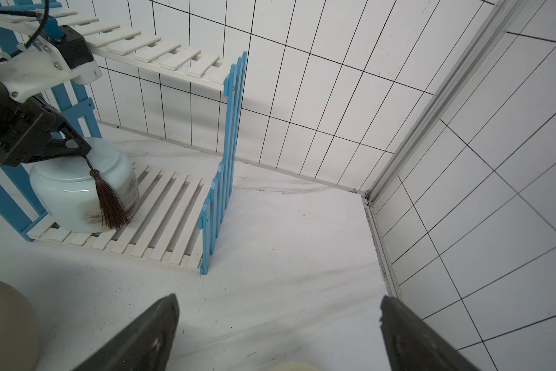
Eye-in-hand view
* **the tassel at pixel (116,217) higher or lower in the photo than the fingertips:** higher
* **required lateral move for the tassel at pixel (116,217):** left
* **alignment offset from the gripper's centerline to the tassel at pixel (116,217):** left 26.2cm, down 10.1cm
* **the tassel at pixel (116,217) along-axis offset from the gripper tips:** 21.7cm
